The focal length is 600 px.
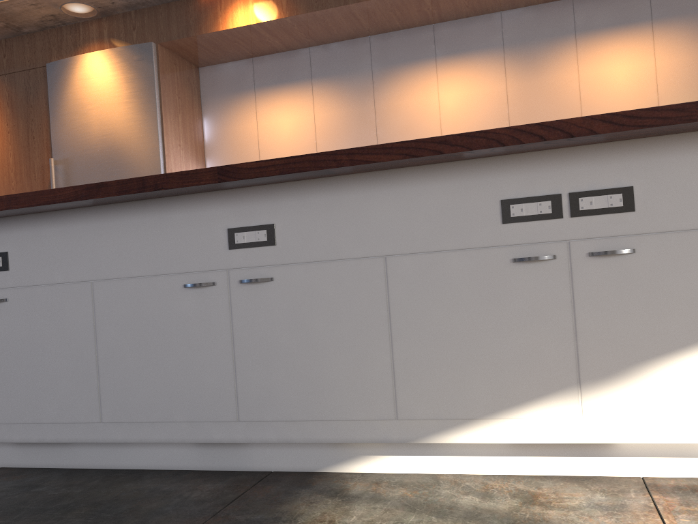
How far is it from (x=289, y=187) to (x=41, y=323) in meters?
1.04

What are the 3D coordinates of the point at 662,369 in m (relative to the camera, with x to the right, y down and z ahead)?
(0.75, 0.25, 1.58)

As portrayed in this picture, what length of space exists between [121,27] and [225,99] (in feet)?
2.92

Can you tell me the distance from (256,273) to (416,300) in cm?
52

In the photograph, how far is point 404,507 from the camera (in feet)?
5.09

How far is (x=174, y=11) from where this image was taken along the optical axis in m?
4.37

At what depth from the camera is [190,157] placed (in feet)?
15.5

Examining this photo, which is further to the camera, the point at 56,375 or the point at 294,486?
the point at 56,375

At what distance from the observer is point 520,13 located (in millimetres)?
4248

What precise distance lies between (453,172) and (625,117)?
1.53 feet

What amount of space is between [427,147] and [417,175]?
14 cm

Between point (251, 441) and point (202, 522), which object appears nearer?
point (202, 522)

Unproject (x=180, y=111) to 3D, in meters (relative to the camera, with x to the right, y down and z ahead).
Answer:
(-1.49, -1.26, 4.63)

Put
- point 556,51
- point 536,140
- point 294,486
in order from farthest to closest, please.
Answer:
point 556,51, point 294,486, point 536,140

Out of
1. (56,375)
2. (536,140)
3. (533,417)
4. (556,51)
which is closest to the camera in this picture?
(536,140)

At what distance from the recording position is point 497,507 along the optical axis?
59.3 inches

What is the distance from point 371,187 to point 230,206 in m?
0.47

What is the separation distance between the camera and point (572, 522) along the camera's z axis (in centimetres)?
138

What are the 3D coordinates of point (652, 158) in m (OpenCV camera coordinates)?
(0.73, -0.31, 1.58)

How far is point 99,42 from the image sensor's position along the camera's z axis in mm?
4541

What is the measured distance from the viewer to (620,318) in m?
1.61

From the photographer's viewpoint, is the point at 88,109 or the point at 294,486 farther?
the point at 88,109

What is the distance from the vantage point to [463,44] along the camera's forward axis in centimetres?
436
